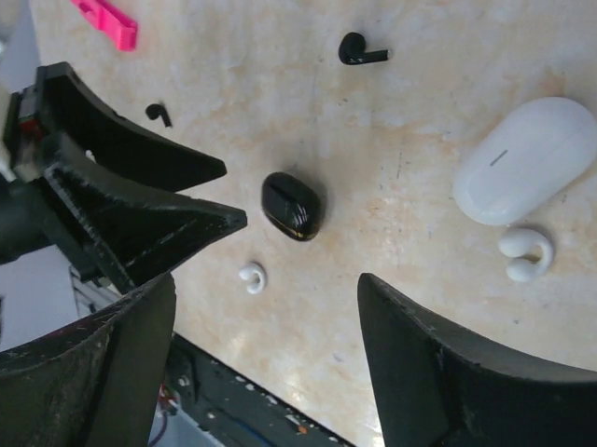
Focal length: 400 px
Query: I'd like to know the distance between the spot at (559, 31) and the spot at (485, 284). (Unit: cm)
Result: 13.1 centimetres
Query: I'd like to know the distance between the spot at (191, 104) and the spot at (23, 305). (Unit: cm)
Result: 57.0 centimetres
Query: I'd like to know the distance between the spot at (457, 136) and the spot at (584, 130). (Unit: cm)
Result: 6.2 centimetres
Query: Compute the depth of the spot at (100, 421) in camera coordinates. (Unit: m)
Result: 0.080 metres
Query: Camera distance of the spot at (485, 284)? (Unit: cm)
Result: 23.4 centimetres
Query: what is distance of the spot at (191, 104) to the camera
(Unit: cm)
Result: 37.3 centimetres
